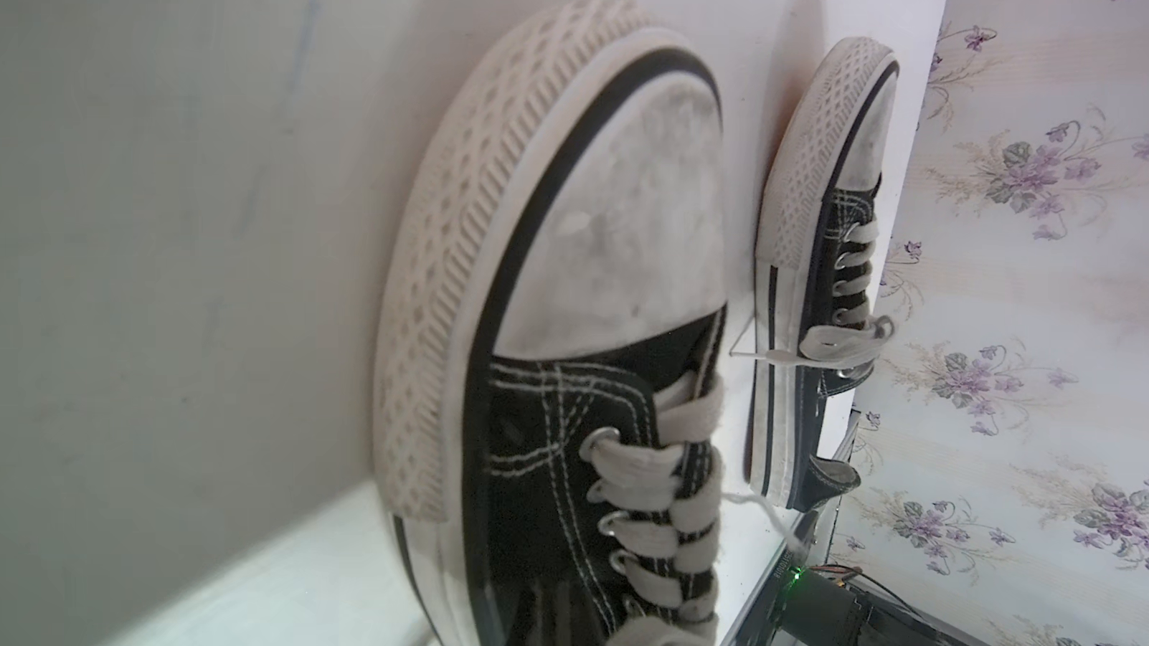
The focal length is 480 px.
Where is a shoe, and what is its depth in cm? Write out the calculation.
Location: (820, 337)
Edges: (816, 506), (834, 47)
Span in the image = √((834 − 816)² + (506 − 47)²) = 459 px
Real span ≈ 24.5 cm
Distance from the camera = focal length × real span ÷ span in the image = 480 × 24.5 ÷ 459 = 25.6 cm
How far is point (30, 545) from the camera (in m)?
0.065
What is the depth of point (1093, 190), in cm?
49.9
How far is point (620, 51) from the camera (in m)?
0.078
